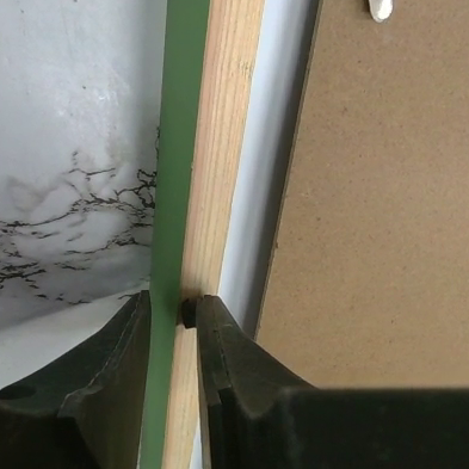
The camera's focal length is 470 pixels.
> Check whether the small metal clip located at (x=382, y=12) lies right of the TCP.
Yes.
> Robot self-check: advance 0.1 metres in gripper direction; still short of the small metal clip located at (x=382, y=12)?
No.
